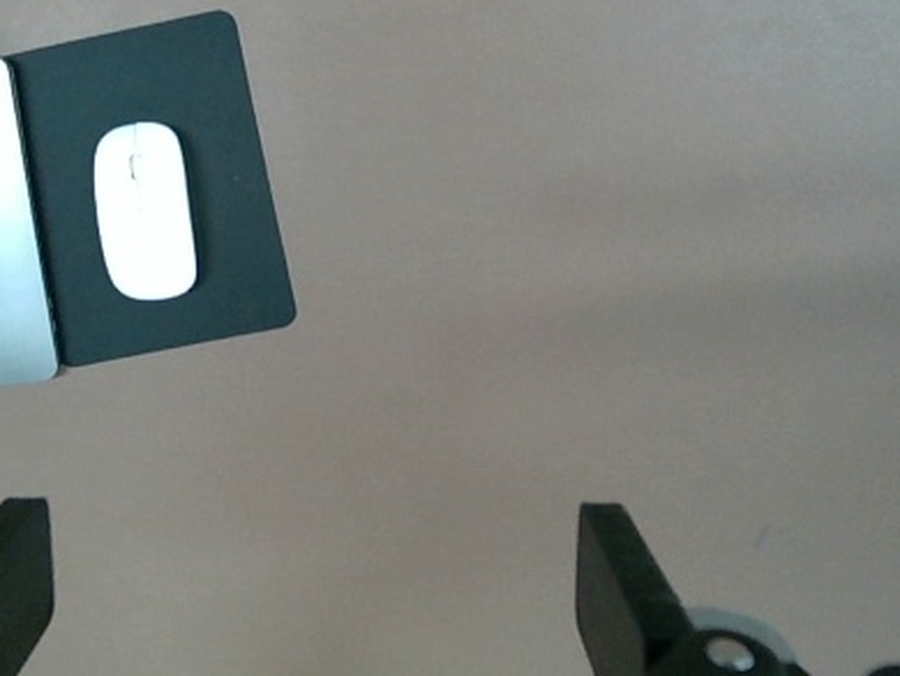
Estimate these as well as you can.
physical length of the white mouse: 0.11 m
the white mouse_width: 0.06 m
